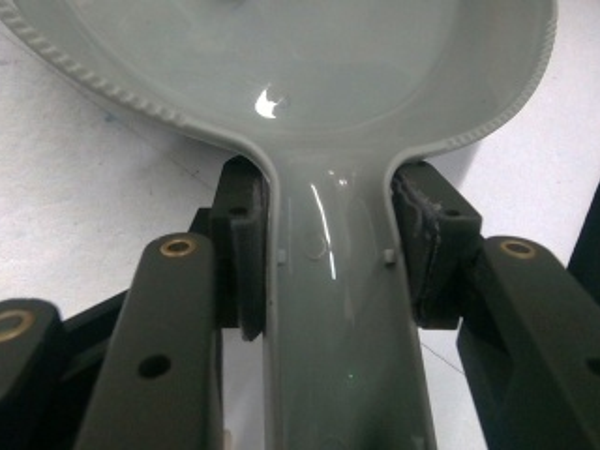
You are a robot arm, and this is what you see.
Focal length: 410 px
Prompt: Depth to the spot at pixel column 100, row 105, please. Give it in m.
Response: The spot at pixel column 100, row 105 appears at a camera distance of 0.118 meters.

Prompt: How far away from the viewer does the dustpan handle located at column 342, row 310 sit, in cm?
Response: Relative to the camera, the dustpan handle located at column 342, row 310 sits at a depth of 8.6 centimeters.

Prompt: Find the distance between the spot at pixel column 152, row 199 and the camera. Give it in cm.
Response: The camera sees the spot at pixel column 152, row 199 at a depth of 11.6 centimeters.

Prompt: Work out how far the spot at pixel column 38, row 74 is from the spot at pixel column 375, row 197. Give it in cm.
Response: The spot at pixel column 38, row 74 and the spot at pixel column 375, row 197 are 10.1 centimeters apart.

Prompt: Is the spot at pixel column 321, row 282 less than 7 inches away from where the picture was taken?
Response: yep

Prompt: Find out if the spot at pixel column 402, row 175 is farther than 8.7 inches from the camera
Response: nope

